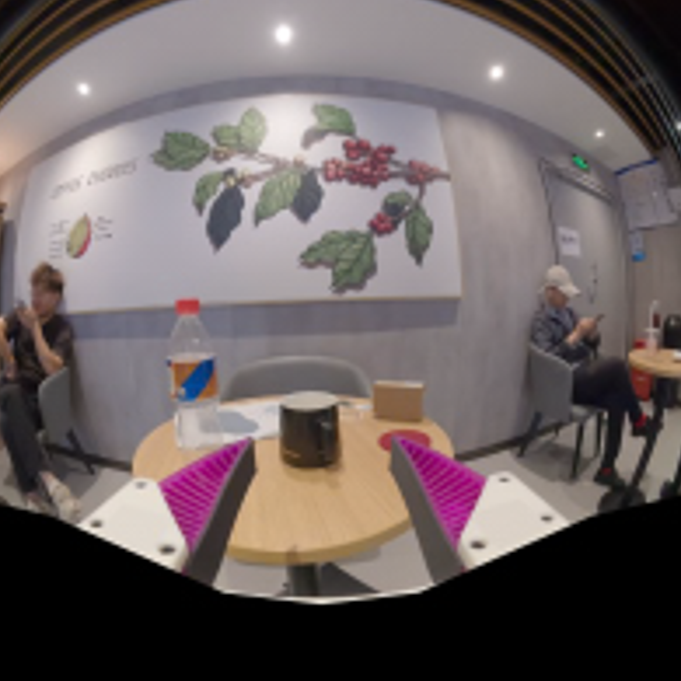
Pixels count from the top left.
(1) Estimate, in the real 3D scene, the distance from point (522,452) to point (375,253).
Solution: 1.65 m
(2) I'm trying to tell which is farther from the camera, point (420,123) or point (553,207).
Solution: point (553,207)
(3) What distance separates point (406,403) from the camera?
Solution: 0.60 m
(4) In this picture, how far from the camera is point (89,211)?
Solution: 1.20 m
